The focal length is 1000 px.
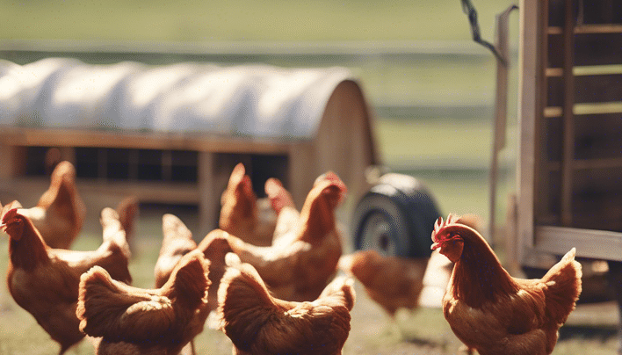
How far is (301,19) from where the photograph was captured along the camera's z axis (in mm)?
35834

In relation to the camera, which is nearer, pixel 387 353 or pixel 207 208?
pixel 387 353

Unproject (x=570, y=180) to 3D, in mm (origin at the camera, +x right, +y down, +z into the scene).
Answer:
(1765, 21, 6758)

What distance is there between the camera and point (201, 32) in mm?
33086

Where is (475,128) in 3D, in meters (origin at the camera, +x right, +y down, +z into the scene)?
(3.28, -0.97, 19.84)

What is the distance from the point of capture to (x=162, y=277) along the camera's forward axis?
6197mm

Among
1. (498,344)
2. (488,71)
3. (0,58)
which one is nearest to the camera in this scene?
(498,344)

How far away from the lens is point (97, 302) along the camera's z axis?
5.30 meters

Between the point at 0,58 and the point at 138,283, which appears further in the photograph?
the point at 0,58

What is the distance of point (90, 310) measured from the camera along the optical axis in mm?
5296

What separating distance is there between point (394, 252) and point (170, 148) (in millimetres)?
3155

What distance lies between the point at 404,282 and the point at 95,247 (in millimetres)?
3716

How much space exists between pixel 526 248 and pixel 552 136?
912 millimetres

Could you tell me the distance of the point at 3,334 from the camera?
7154mm

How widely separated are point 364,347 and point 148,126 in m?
3.22

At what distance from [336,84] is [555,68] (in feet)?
9.08

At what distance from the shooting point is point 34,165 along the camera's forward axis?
10286 millimetres

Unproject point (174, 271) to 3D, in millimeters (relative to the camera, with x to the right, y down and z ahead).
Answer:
(-736, 510, 5451)

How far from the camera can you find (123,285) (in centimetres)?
554

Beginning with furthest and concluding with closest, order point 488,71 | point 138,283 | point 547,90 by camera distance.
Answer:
point 488,71
point 138,283
point 547,90

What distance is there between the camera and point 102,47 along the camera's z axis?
13.6 meters

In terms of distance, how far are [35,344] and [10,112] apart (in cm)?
326

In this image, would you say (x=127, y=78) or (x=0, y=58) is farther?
(x=0, y=58)
